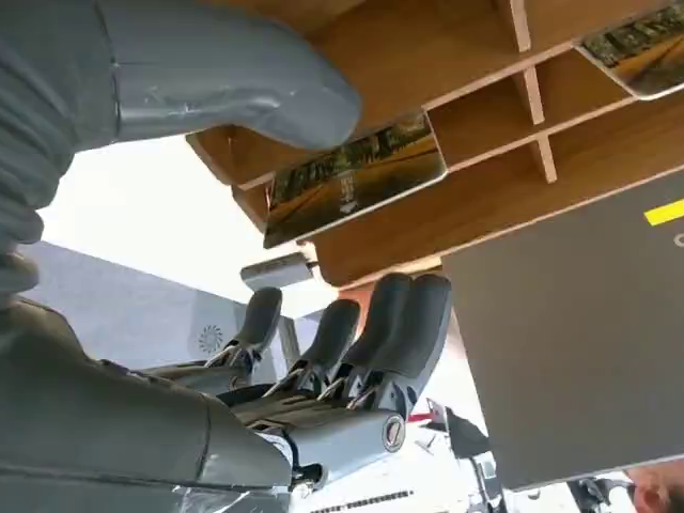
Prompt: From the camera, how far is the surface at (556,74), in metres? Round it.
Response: It's roughly 0.16 metres from the lens.

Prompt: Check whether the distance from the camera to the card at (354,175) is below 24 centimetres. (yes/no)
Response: yes

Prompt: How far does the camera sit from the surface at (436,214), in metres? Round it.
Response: 0.18 metres from the camera.

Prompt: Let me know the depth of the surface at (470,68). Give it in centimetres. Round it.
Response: 14 centimetres.

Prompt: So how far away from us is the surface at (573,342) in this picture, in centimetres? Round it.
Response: That's 28 centimetres.

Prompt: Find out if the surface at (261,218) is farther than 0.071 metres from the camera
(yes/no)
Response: yes

